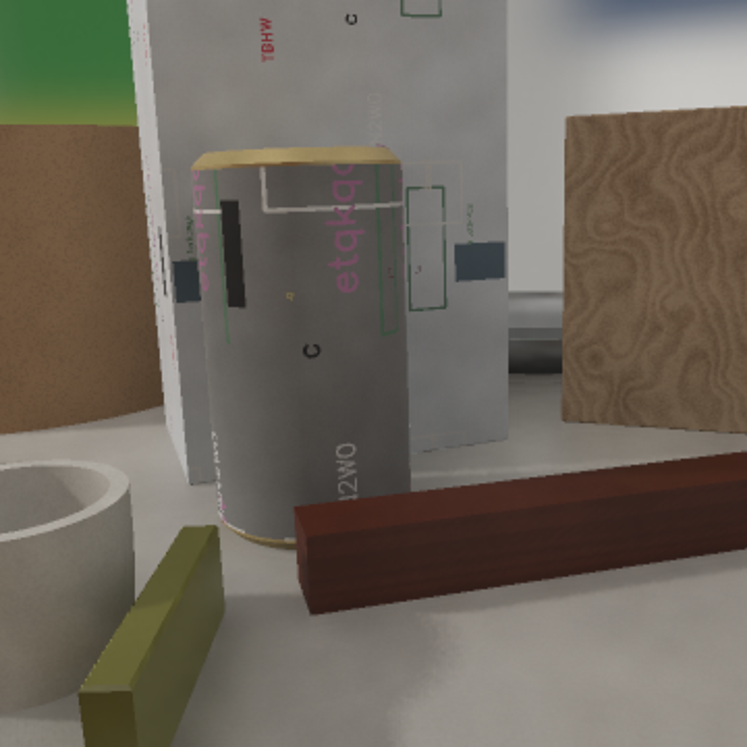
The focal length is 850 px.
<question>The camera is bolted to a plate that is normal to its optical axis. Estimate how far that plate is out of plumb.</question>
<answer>about 13 degrees</answer>
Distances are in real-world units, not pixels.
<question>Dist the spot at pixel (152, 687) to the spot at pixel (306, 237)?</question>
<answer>about 128mm</answer>
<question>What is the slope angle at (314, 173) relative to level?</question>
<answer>about 89 degrees</answer>
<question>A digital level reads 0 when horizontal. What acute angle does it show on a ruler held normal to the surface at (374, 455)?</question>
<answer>about 0 degrees</answer>
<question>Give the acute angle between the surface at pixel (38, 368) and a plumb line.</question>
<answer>about 1 degree</answer>
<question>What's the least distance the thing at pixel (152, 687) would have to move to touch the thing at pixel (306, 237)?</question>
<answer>about 38mm</answer>
